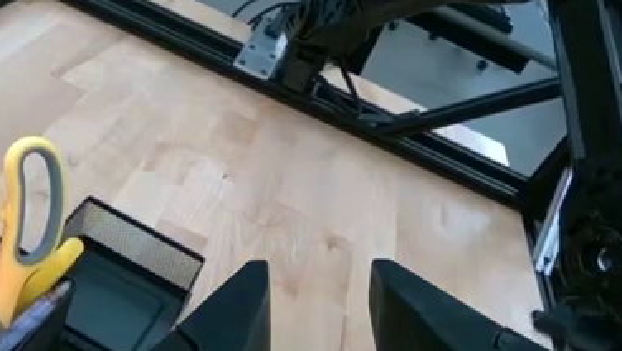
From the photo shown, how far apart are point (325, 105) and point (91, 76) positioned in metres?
0.296

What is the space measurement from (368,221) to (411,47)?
9.579ft

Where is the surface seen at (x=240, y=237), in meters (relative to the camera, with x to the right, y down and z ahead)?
(-0.067, 0.059, 0.502)

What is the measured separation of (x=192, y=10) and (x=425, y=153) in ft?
1.302

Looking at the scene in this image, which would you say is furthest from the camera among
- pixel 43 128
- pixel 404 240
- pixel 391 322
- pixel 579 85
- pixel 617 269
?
pixel 404 240

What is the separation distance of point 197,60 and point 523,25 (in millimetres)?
815

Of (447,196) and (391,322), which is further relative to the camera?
(447,196)

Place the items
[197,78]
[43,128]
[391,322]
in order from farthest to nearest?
[197,78]
[43,128]
[391,322]

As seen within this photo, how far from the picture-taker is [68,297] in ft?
0.928

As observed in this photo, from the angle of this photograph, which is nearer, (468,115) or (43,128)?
(43,128)

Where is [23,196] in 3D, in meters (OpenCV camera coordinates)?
(-0.145, 0.010, 0.258)

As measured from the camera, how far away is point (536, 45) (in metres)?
1.145

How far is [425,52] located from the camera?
3.370 m

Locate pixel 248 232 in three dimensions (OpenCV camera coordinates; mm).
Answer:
(-60, 55, 512)

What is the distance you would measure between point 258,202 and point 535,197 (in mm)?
403

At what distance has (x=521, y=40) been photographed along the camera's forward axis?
1.139 meters

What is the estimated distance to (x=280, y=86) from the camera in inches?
27.83

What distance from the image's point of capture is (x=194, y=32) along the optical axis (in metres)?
0.726

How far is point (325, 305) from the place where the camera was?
0.483m

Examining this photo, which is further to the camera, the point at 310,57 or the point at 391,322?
the point at 310,57

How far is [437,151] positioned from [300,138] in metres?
0.214

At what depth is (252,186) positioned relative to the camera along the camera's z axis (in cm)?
56.5

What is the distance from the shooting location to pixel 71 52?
1.971ft
